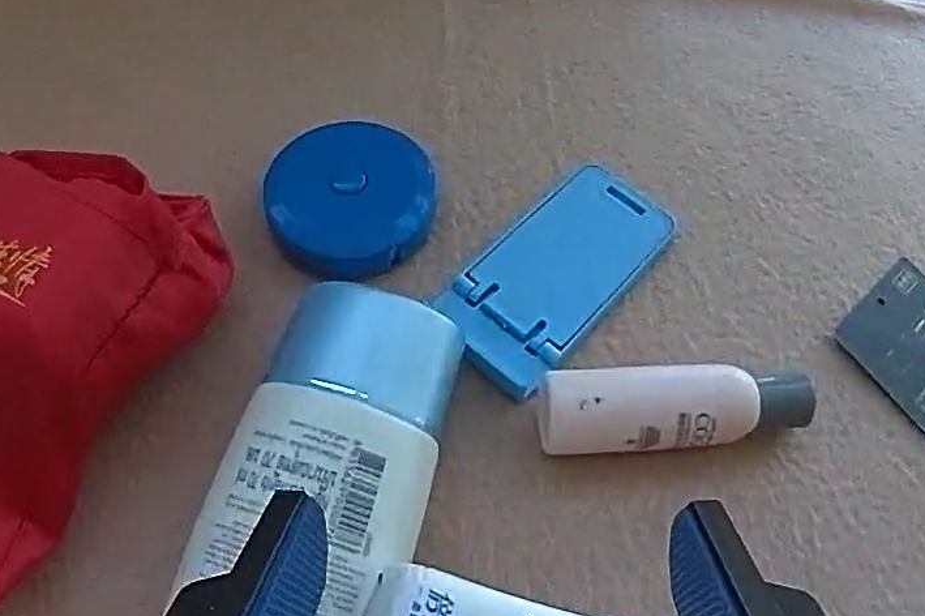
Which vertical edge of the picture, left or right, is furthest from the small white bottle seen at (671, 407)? Left
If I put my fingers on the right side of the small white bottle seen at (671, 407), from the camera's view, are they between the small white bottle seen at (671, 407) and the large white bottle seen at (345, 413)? No
